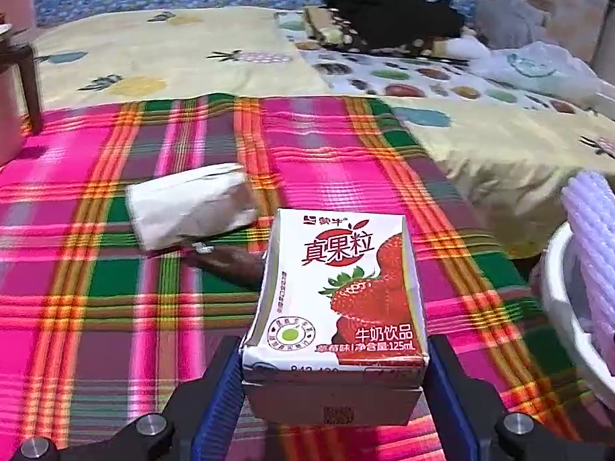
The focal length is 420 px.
The cardboard box @ (x=335, y=343) less wide than 10 centimeters?
yep
Checking: how far is the plaid cloth @ (x=3, y=312) from the cardboard box @ (x=335, y=343), in cm?
22.9
i need the depth for the cardboard box @ (x=335, y=343)
In cm, please.
11.1
